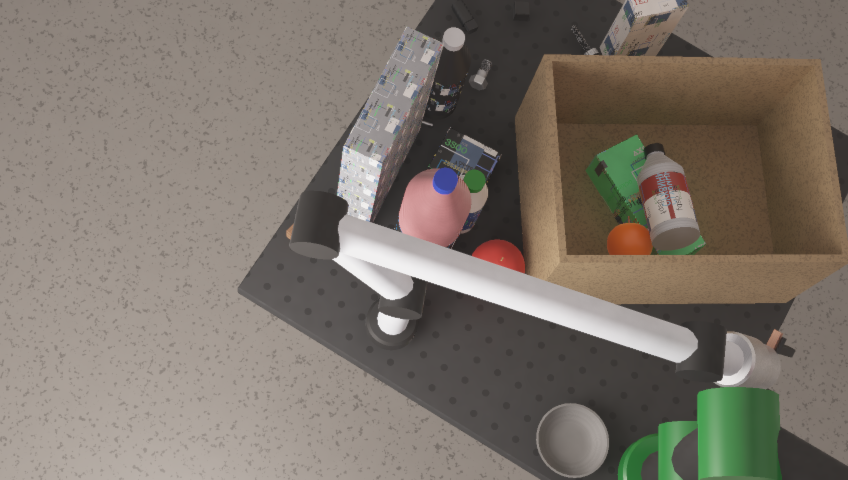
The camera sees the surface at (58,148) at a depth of 2.51 m.
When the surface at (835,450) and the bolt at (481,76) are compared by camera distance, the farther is the surface at (835,450).
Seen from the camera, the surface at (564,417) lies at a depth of 1.72 m.
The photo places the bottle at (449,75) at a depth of 1.70 m.
